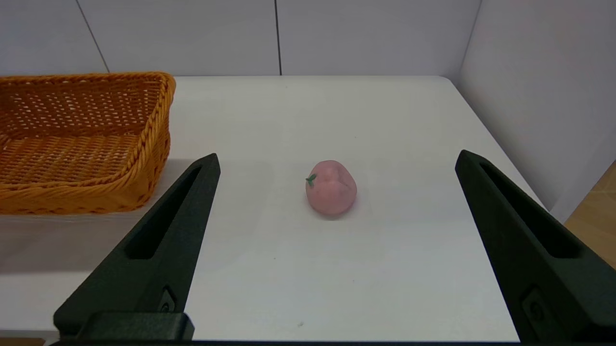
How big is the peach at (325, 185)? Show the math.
True size ≈ 7.8 cm
Opposite edges: (310, 173), (352, 207)
Size in pixels = sqrt((352 - 310)^2 + (207 - 173)^2) = 54 px
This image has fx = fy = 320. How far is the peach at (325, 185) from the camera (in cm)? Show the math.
Depth = focal length * true size / size in pixels = 320 * 7.8 / 54 = 46.2 cm
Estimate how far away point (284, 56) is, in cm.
78.3
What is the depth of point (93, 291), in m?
0.07
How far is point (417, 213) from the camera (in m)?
0.47
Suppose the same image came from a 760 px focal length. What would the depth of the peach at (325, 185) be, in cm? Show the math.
Depth = focal length * true size / size in pixels = 760 * 7.8 / 54 = 109.8 cm
